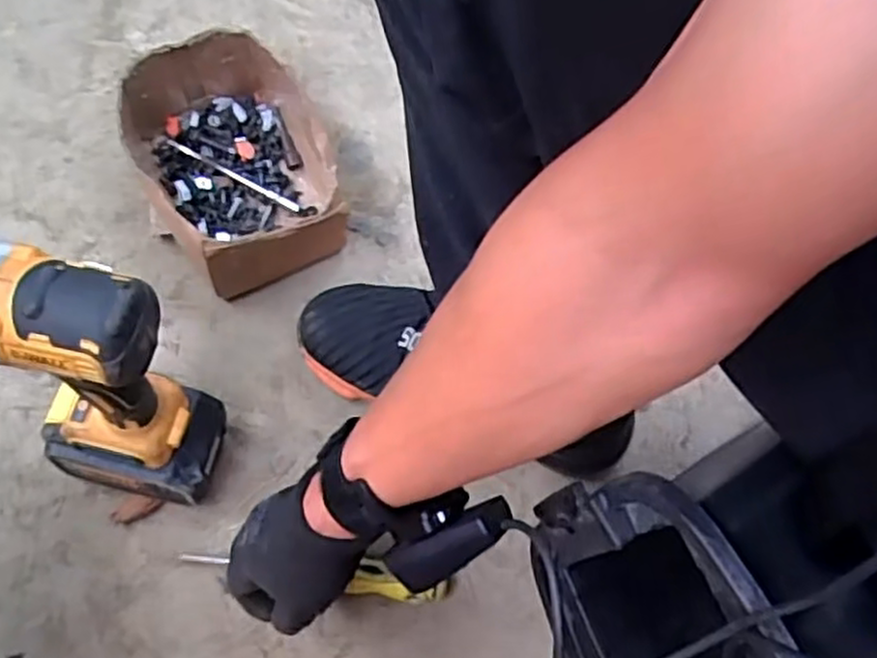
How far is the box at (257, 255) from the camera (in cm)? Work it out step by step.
Opposite edges: (182, 42), (286, 278)
Real size ~ 22.6 cm
Size in pixels = sqrt((286 - 182)**2 + (278 - 42)**2) = 258 px
Focal length ~ 760 px
Distance = focal length * real size / size in pixels = 760 * 22.6 / 258 = 66.6 cm
